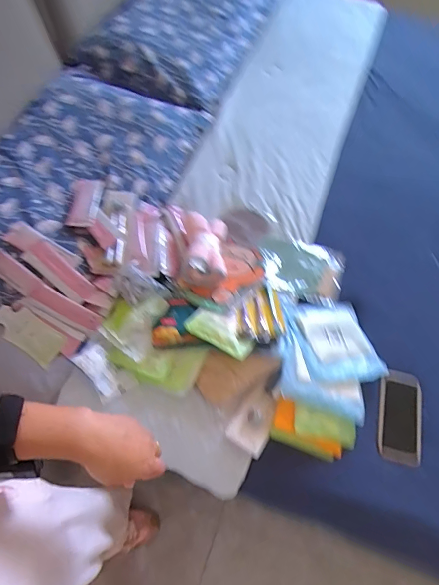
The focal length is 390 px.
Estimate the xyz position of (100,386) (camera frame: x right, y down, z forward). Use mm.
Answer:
(-233, 185, 766)

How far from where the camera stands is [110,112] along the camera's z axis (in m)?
1.012

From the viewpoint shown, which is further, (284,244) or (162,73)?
(162,73)

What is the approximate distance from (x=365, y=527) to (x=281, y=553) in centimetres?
36.7

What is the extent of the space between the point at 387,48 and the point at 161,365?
1.294 meters

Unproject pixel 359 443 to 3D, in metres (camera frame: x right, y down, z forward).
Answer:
(0.276, 0.300, 0.775)

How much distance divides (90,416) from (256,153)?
860mm

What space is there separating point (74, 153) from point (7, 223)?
0.237 meters

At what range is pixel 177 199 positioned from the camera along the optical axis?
3.393 ft

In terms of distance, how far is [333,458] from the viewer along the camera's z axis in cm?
75.9

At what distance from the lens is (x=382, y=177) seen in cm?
109.9

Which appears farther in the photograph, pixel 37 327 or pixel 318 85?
pixel 318 85

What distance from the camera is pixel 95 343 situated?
82.9 centimetres

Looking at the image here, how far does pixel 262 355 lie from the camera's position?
78.3 cm

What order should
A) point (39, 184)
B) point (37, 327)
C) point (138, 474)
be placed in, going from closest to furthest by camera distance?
point (138, 474) < point (37, 327) < point (39, 184)

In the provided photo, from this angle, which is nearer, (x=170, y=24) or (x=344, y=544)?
(x=344, y=544)

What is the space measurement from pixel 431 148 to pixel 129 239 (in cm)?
121.4

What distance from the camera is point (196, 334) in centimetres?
77.5

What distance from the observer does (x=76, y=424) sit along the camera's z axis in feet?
1.267

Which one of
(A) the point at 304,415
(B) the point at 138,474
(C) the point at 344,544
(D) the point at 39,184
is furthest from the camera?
(C) the point at 344,544

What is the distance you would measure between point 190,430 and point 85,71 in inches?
37.48

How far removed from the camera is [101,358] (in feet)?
2.616

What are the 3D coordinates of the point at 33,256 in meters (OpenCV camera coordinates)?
(-0.391, -0.075, 0.824)
